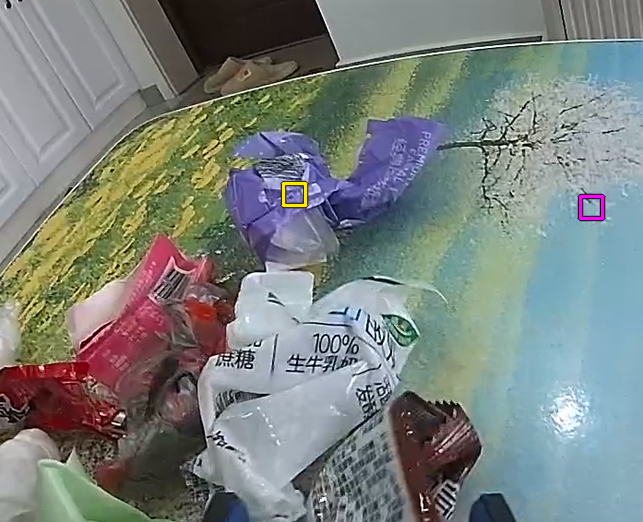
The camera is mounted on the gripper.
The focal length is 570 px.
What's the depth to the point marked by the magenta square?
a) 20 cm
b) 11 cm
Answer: a) 20 cm
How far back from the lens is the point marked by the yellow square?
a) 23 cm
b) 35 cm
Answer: a) 23 cm
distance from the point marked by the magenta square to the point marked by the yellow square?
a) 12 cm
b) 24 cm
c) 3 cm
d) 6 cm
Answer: a) 12 cm
